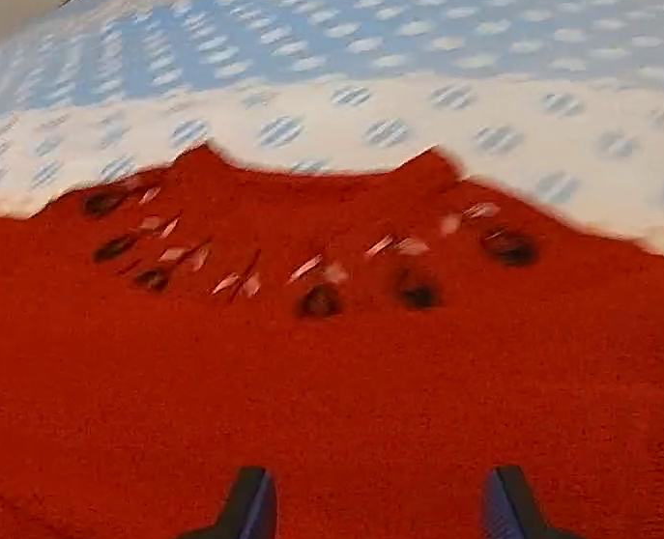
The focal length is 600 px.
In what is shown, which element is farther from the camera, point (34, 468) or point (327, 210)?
point (327, 210)

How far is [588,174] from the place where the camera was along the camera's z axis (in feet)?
1.06

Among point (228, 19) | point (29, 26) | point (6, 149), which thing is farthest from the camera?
point (29, 26)

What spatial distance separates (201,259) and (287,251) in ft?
0.16

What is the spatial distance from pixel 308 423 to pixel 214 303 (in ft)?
0.30

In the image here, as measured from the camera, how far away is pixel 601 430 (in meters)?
0.19

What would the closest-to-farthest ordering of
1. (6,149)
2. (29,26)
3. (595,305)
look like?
1. (595,305)
2. (6,149)
3. (29,26)

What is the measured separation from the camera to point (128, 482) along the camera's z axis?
0.20 metres

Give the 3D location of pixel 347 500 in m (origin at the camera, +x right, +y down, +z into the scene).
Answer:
(0.004, 0.077, 0.187)

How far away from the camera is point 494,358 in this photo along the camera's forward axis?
0.747ft

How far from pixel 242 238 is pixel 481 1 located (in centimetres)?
45.9

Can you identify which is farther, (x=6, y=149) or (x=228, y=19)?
(x=228, y=19)

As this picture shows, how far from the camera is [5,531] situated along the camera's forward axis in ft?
0.64

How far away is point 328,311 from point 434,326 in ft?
0.16

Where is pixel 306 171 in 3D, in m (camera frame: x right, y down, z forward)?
(-0.016, -0.062, 0.375)

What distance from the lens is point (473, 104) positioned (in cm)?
40.6

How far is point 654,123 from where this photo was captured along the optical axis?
1.179 feet

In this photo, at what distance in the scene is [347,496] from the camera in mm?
188

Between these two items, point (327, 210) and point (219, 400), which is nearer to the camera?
point (219, 400)

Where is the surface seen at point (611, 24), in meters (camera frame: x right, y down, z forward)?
(0.279, -0.259, 0.528)

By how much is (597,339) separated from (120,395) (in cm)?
19.7

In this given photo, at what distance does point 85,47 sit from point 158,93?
0.36 metres

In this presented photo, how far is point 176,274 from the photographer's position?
0.31 m
